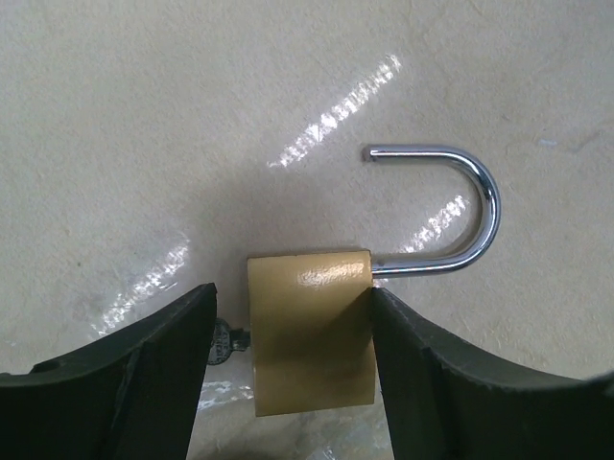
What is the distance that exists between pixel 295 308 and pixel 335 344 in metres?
0.022

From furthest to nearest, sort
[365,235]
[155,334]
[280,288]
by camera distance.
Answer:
[365,235] > [280,288] > [155,334]

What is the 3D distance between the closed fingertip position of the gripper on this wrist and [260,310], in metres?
0.014

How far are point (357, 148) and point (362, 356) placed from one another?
8.6 cm

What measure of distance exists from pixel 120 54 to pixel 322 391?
155 millimetres

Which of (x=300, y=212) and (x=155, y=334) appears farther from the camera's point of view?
(x=300, y=212)

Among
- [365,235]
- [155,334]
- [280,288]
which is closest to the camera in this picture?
[155,334]

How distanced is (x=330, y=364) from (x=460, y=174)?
99 mm

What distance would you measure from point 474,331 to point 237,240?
0.117 meters

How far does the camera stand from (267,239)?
0.159 metres

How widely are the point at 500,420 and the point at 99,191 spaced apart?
0.155 metres

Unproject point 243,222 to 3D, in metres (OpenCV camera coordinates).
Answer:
(-0.029, -0.004, 0.157)

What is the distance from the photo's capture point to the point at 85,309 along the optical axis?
15.4 cm

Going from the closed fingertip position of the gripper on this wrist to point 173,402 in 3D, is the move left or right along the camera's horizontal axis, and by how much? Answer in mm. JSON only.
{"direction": "left", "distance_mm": 30}

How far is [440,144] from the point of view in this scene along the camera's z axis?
162 mm

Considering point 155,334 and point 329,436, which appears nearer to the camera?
point 155,334

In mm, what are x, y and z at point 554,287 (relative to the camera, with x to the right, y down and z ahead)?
(115, 26, 176)

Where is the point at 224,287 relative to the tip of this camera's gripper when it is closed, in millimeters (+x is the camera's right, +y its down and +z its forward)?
(-30, -1, 11)

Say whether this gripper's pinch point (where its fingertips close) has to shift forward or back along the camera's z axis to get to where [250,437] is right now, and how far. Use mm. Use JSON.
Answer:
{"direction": "forward", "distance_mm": 20}

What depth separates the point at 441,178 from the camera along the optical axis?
6.46 inches

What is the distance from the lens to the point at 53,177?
0.147m

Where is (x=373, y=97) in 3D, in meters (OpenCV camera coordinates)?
(0.025, -0.057, 0.157)

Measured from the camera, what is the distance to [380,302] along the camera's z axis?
0.422 feet

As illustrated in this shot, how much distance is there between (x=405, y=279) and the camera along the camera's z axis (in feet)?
0.549

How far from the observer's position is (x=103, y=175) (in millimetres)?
149

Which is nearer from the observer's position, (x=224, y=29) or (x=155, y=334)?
(x=155, y=334)

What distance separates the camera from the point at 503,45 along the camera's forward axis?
16.1cm
